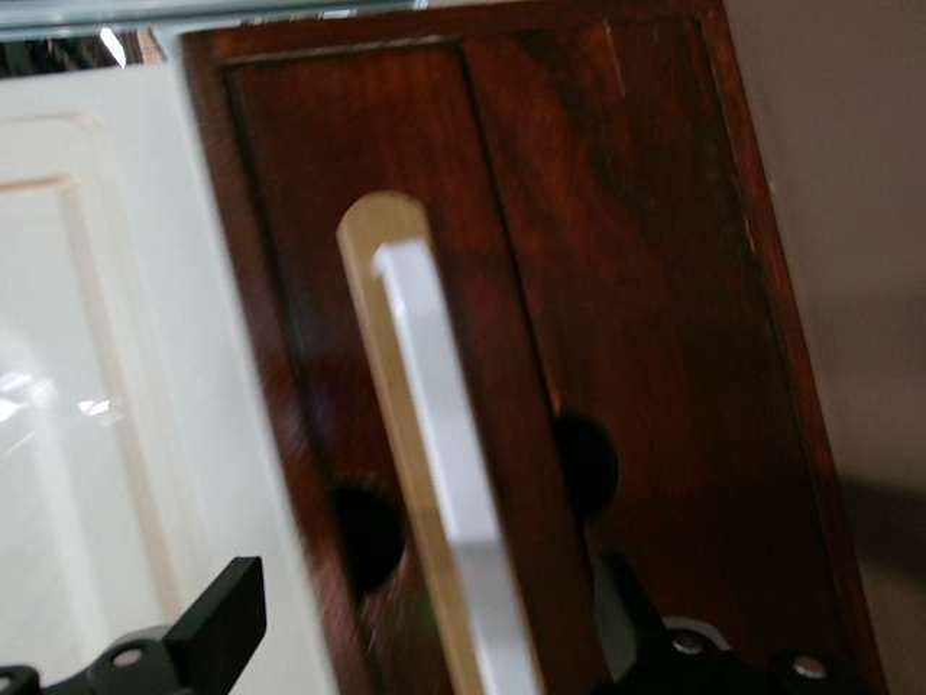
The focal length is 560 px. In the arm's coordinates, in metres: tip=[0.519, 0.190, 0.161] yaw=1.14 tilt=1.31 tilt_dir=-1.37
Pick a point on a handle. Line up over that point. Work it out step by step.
Handle: pixel (443, 435)
Going straight down, the gripper lands at: (853, 400)
Error right in the image: about -0.016 m
Error up in the image: about 0.025 m (measured parallel to the ground, though from here the point appears below the landing spot)
Image right, in the arm's axes = (cos(yaw), sin(yaw)) = (cos(1.14), sin(1.14)) = (0.418, 0.909)
Image up, in the arm's axes = (-sin(yaw), cos(yaw)) = (-0.909, 0.418)
Move = error right * image right + error up * image up = -0.016 * (0.418, 0.909) + 0.025 * (-0.909, 0.418) = (-0.029, -0.004) m
Goal = tip + move = (0.519, 0.190) + (-0.029, -0.004) = (0.490, 0.186) m
Distance to move = sqrt((-0.029)^2 + (-0.004)^2) = 0.029 m
Lined up to begin with (within 0.02 m)? 0.029 >= 0.02, so no
